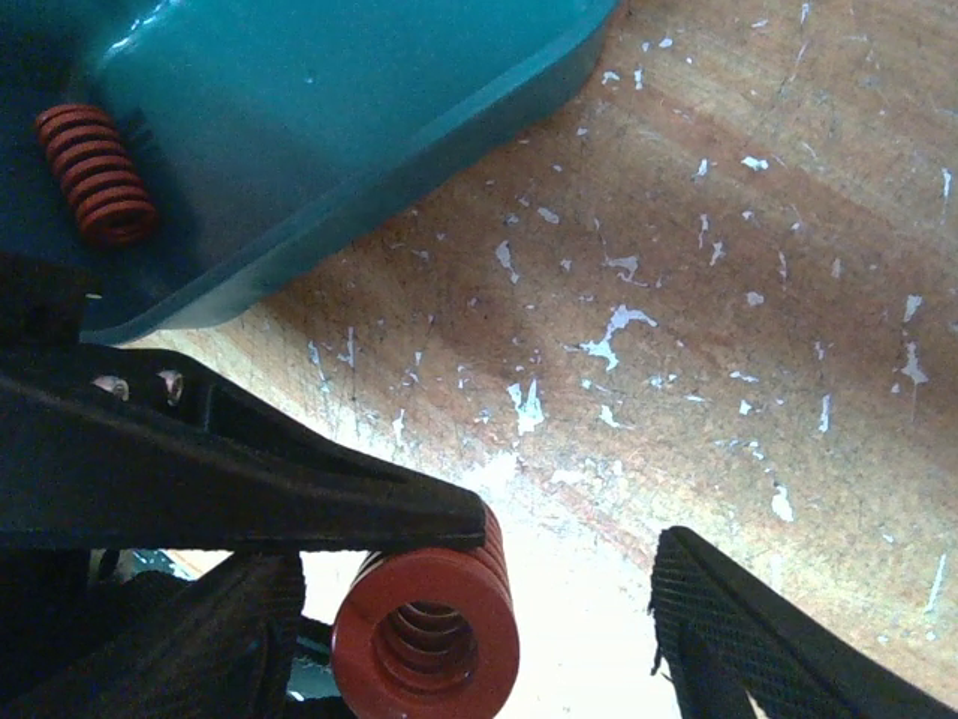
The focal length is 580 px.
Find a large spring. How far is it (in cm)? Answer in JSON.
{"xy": [427, 637], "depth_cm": 9.9}
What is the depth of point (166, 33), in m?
0.253
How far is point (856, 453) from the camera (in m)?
0.203
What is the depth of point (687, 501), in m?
0.213
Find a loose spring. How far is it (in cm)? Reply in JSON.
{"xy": [93, 173], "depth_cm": 22.9}
